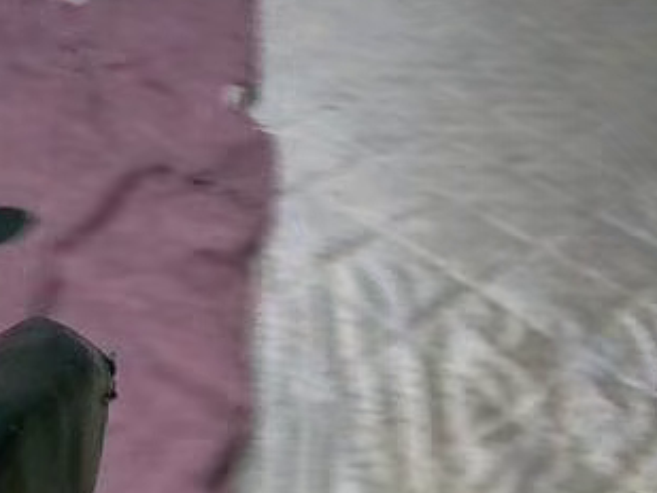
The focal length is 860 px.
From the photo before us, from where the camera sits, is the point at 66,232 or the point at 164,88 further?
the point at 164,88

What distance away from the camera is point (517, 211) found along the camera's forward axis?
820 mm

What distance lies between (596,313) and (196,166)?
1.189 feet

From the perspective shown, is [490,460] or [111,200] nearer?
[490,460]

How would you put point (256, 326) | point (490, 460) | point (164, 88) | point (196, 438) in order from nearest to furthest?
1. point (196, 438)
2. point (490, 460)
3. point (256, 326)
4. point (164, 88)

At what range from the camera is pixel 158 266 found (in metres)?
0.65

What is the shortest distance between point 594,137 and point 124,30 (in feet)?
1.72

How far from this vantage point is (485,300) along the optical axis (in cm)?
70.3

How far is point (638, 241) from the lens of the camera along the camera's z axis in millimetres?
808

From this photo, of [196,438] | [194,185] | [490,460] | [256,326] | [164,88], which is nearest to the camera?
[196,438]

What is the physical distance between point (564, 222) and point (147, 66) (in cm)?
44.2

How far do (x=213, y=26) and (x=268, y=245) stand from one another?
0.38m

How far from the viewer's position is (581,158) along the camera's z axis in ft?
3.03

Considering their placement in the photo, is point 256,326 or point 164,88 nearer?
point 256,326

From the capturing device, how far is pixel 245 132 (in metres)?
0.82

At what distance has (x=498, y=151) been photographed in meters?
0.91

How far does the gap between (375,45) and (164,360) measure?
0.63 metres

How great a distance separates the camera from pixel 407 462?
0.55 meters

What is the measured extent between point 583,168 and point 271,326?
42.3cm

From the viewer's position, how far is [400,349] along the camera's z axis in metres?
0.64

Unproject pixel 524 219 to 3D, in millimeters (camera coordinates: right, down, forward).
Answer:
(181, -23, 808)

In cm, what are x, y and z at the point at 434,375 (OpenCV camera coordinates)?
(7.7, 9.5, 62.5)

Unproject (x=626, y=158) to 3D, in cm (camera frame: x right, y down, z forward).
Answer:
(31.7, -9.2, 93.6)
